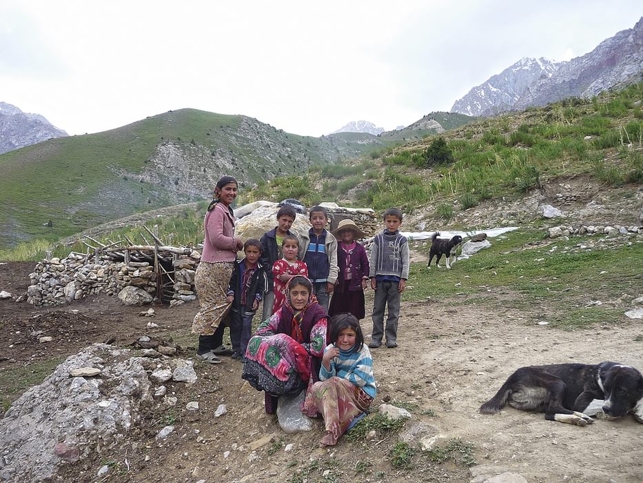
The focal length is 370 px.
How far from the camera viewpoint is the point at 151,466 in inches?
112

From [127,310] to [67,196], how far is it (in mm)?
39652

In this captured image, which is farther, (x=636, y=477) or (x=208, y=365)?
(x=208, y=365)

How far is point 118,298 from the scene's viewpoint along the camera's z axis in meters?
9.07

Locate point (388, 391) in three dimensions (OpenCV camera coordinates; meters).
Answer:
(0.55, 1.24, 3.04)

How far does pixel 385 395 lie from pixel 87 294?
9.49 metres

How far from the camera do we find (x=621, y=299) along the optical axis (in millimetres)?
4465

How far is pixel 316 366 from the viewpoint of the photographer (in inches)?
111

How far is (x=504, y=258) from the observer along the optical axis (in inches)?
303

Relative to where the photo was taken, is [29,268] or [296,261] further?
[29,268]

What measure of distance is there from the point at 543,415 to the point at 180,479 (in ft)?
8.30

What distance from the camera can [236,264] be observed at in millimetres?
4273

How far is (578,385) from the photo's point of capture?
7.85 ft

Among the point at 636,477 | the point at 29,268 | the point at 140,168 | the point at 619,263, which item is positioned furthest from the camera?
the point at 140,168

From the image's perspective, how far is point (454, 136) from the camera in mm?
19281

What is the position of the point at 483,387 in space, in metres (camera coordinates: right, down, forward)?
(1.27, 1.15, 2.88)

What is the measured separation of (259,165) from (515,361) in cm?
5518

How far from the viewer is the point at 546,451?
1909 mm

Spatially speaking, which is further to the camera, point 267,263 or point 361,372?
point 267,263

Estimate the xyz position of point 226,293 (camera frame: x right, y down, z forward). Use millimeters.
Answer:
(-1097, 600, 4230)

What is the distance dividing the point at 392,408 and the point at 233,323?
2398 mm

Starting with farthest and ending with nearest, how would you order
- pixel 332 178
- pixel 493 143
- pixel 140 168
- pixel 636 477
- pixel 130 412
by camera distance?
pixel 140 168 → pixel 332 178 → pixel 493 143 → pixel 130 412 → pixel 636 477

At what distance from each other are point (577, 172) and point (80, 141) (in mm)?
62623
